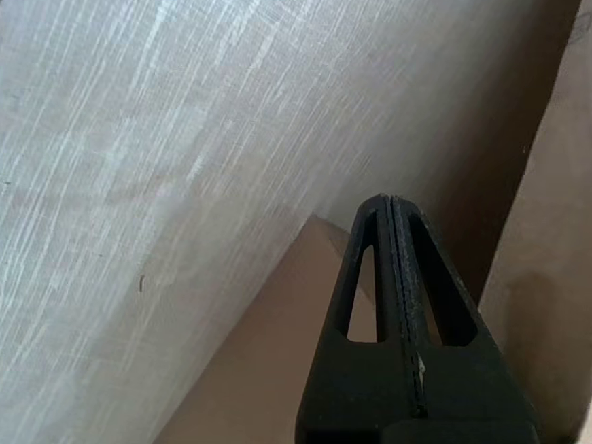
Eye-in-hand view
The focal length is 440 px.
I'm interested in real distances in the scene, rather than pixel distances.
The estimated distance from the spot at pixel column 308, row 102 to the spot at pixel column 197, row 46 is 54 millimeters.
From the lens, the spot at pixel column 212, row 236 is about 231 millimeters away.
The range from the camera to the spot at pixel column 308, row 102 is 215 millimeters.
In this image, the depth of the spot at pixel column 17, row 185 is roughly 201 millimeters.
Depth comparison of the spot at pixel column 197, row 46 and the spot at pixel column 204, row 214: the farther is the spot at pixel column 204, row 214.
